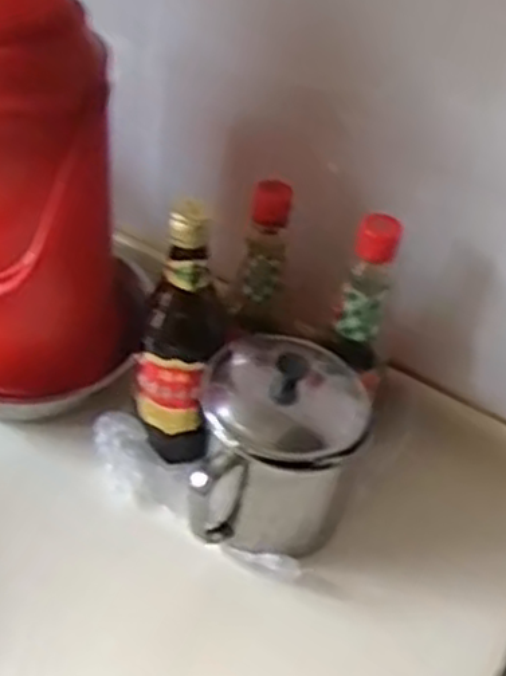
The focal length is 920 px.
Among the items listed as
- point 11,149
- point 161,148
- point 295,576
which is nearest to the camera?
point 11,149

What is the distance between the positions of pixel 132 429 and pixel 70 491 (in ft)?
0.25

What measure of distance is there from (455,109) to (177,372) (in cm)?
28.8

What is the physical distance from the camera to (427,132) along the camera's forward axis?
2.418 feet

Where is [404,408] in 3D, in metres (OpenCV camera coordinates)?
(0.128, 0.060, 0.794)

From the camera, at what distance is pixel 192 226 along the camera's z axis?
2.083 ft

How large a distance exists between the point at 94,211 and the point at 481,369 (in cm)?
34.3

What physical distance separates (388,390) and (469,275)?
11.7cm

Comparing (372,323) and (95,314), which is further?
(95,314)

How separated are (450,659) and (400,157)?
395 mm

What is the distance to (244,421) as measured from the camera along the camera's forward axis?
0.68 meters

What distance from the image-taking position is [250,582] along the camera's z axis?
0.70 metres

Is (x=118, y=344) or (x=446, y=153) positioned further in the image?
(x=118, y=344)

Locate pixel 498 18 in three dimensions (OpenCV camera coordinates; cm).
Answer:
(17.1, -22.3, 66.2)

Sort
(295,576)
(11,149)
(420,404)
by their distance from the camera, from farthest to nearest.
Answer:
(420,404)
(295,576)
(11,149)

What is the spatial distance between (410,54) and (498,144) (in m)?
0.10

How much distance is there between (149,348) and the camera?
2.312 ft

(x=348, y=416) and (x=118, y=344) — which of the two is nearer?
(x=348, y=416)

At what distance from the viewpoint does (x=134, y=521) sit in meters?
0.72

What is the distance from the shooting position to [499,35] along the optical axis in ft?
2.19

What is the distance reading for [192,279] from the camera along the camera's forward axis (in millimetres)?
661

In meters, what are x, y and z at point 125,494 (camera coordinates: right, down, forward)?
(-0.103, 0.126, 0.735)

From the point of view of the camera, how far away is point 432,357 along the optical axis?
0.79 meters
